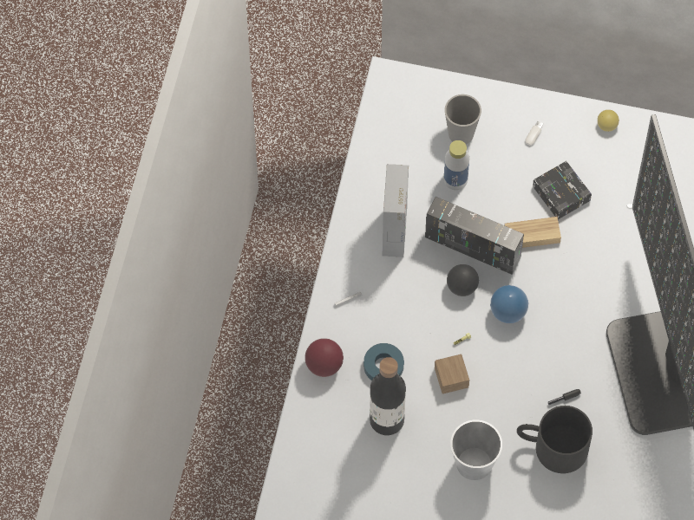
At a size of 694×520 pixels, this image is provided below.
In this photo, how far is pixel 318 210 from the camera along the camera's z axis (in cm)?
552.7

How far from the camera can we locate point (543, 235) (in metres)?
4.749

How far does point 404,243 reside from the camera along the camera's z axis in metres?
4.755

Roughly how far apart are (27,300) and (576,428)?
1.351 meters

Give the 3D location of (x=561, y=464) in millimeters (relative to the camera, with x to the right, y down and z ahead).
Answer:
(363, 347, 4541)

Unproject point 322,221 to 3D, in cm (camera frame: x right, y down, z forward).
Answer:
(-5.1, -7.9, 551.5)

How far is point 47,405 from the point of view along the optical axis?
5.338 m

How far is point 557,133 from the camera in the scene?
486.4cm

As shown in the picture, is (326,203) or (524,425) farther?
(326,203)

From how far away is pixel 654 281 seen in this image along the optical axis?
458.8cm

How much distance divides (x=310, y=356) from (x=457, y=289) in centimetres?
28.9

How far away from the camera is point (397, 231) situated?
183.65 inches

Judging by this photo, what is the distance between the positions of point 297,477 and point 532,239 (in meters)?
0.603

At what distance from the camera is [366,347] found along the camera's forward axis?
467.9 centimetres

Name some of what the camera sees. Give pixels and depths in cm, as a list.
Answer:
- ball (324,357): 460.1 cm
- USB stick (533,133): 485.1 cm

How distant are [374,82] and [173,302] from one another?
0.562m

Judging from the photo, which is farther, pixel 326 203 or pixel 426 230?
pixel 326 203
